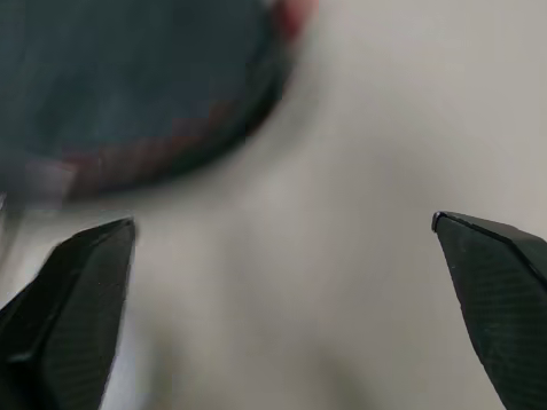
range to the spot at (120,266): 92 millimetres
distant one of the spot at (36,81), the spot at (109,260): The spot at (36,81)
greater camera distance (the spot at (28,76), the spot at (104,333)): The spot at (28,76)
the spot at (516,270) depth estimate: 77 millimetres
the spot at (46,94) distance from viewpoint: 203 millimetres
